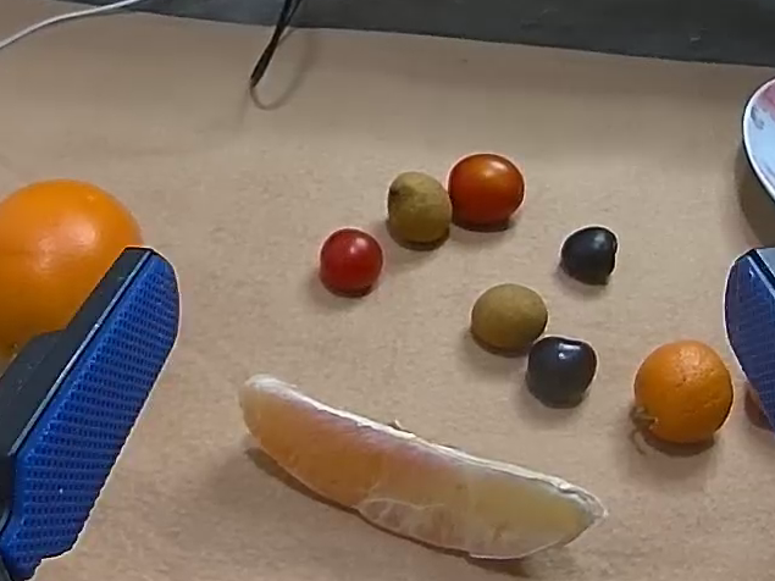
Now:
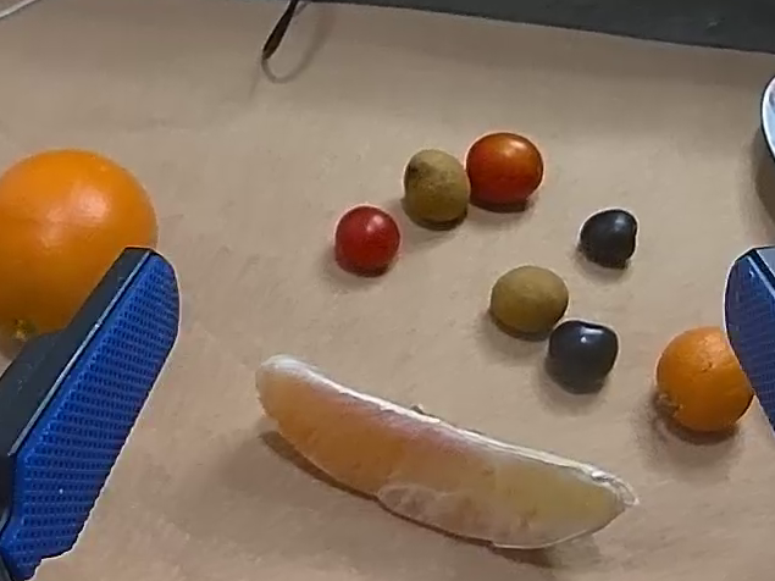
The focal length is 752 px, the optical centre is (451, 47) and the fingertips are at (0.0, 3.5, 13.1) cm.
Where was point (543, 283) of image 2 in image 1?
[522, 301]
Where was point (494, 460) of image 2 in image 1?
[467, 475]
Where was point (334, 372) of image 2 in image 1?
[316, 390]
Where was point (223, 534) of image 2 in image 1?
[212, 545]
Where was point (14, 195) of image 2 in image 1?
[8, 225]
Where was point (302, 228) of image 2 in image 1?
[287, 252]
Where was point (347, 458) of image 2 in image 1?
[327, 473]
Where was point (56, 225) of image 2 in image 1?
[48, 254]
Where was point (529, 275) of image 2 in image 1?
[508, 293]
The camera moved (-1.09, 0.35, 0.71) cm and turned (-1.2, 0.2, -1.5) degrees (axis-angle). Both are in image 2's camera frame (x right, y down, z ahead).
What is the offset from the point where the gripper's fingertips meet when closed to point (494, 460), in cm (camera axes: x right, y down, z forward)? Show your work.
In image 1: (467, 475)
Lens distortion: too large to triangulate
Estimated depth ≈ 18.0 cm
Right of the camera ≈ 1.2 cm
Down from the camera ≈ 11.1 cm
From the fingertips = (right, down, depth) − fingertips = (1.2, 11.1, 18.0) − (0.0, 3.5, 13.1) = (1.2, 7.6, 4.9) cm
Between the fingers? no
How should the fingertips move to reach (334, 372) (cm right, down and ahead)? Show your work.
In image 1: (316, 390)
Lens distortion: too large to triangulate
Estimated depth ≈ 23.8 cm
Right of the camera ≈ -4.0 cm
Down from the camera ≈ 11.1 cm
From the fingertips = (right, down, depth) − fingertips = (-4.0, 11.1, 23.8) − (0.0, 3.5, 13.1) = (-4.0, 7.6, 10.7) cm
Between the fingers? no
